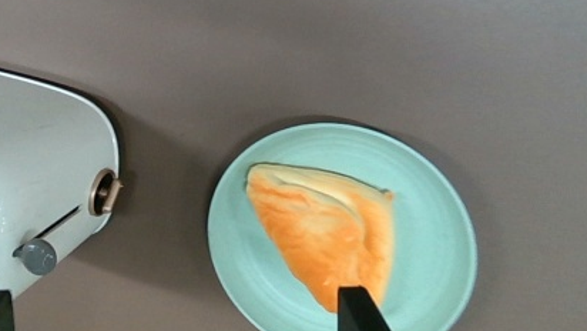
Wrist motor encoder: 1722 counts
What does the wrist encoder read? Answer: 1722 counts
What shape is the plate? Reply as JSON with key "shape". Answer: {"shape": "round"}
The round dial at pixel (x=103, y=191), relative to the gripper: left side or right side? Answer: left
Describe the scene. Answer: A pale turquoise plate with a golden-brown piece of bread or pastry on it sits on a grey-brown surface. At the left is part of a pale appliance that looks like a toaster, with a lever and a knob. Dark gripper parts show at the bottom of the view.
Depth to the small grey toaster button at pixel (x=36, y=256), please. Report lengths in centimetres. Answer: 34.6
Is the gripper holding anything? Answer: Nothing clearly held
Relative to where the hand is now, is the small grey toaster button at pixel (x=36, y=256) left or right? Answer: left
